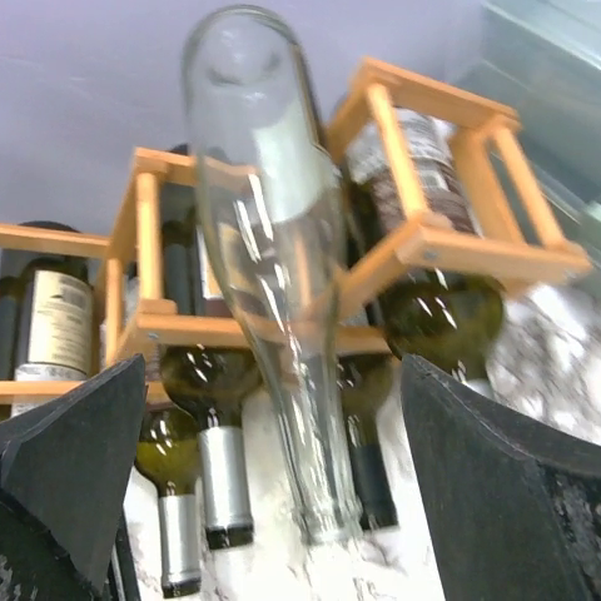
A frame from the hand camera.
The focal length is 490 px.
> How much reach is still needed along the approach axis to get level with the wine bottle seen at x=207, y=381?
About 0.082 m.
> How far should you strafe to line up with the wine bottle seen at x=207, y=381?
Left 0.046 m.
